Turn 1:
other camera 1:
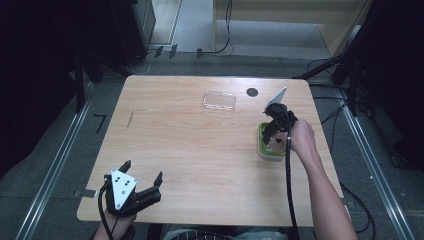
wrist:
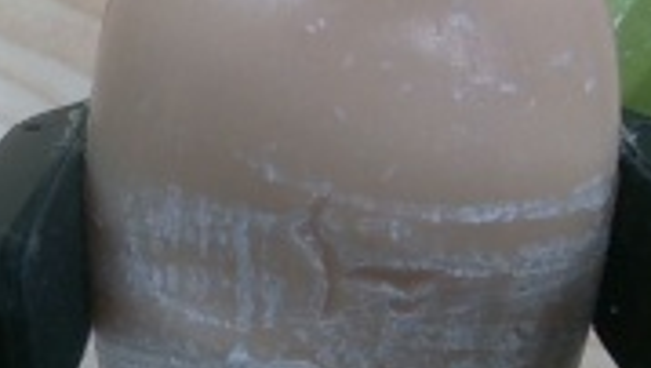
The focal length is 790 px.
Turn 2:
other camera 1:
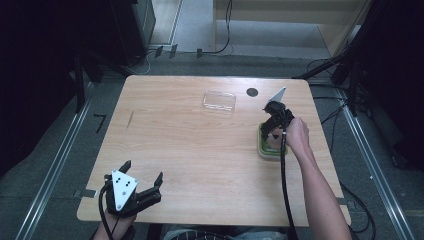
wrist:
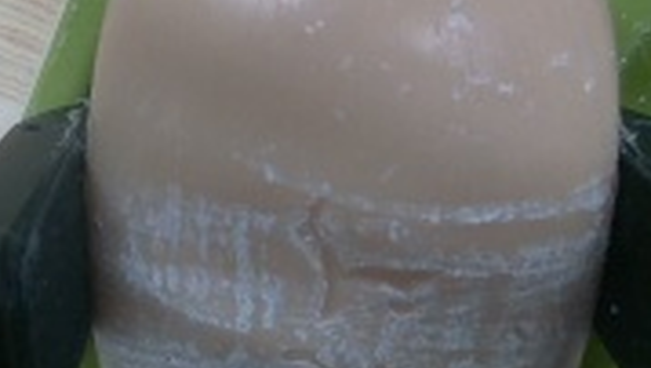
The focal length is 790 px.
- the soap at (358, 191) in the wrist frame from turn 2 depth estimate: 73 millimetres
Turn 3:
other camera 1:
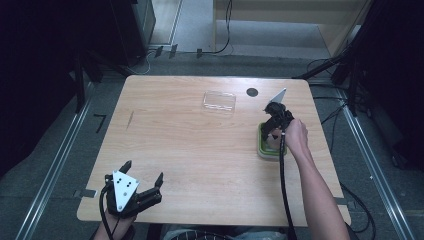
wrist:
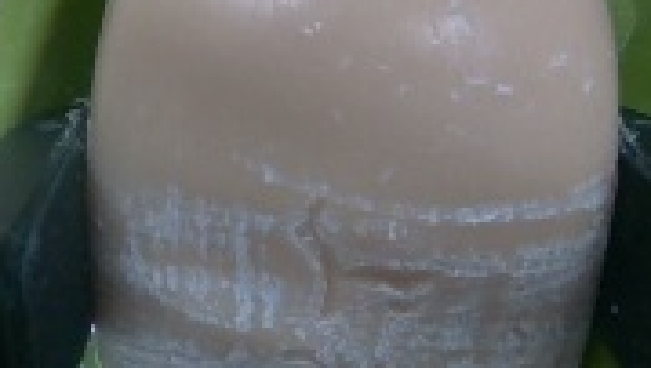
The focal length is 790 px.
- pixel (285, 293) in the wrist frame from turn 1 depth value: 75 millimetres
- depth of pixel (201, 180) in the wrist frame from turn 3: 74 millimetres
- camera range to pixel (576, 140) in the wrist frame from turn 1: 77 millimetres
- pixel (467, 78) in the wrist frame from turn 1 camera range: 71 millimetres
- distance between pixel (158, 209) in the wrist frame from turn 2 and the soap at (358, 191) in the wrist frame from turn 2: 20 millimetres
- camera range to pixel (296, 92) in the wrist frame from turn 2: 70 millimetres
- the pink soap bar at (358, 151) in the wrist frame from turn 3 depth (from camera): 71 millimetres
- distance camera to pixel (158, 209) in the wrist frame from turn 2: 77 millimetres
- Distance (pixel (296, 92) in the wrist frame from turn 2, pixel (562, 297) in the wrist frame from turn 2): 35 millimetres
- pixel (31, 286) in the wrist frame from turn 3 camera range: 70 millimetres
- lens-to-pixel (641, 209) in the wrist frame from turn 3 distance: 83 millimetres
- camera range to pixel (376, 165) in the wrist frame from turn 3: 72 millimetres
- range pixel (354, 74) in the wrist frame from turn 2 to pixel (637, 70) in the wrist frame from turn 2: 65 millimetres
